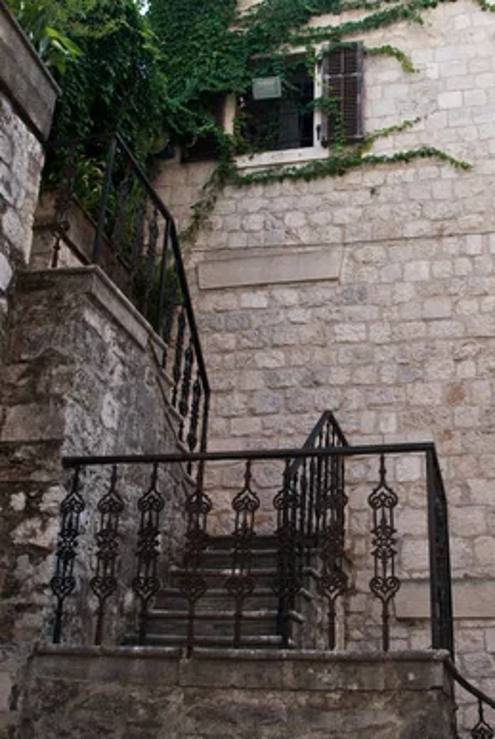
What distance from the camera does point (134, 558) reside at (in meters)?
4.99

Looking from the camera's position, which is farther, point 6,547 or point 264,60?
point 264,60

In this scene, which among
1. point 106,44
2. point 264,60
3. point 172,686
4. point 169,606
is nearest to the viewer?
point 172,686

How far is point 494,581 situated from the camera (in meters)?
6.48

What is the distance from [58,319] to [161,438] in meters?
1.29

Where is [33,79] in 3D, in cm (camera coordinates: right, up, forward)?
(-115, 156, 506)

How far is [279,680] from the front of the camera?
3.84 m

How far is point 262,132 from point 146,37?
1.53 meters

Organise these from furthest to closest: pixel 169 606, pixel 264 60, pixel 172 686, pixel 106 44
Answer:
pixel 264 60
pixel 106 44
pixel 169 606
pixel 172 686

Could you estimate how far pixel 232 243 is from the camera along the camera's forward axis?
26.3 ft

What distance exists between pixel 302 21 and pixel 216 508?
4623mm

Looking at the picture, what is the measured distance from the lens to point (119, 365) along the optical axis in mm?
5076

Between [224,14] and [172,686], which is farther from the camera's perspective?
[224,14]

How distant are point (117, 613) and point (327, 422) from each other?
2314mm

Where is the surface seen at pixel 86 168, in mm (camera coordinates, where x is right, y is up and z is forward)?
(-1148, 1438, 6760)

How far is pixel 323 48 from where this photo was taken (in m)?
8.52

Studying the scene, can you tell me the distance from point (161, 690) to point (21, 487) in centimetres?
112

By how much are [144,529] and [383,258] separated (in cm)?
396

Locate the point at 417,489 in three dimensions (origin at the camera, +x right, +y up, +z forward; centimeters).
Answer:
(123, -87, 685)

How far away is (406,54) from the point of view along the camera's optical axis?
27.2 ft

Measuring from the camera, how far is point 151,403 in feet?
18.1

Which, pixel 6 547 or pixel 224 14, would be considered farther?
pixel 224 14

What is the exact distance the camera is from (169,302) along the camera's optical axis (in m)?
7.24
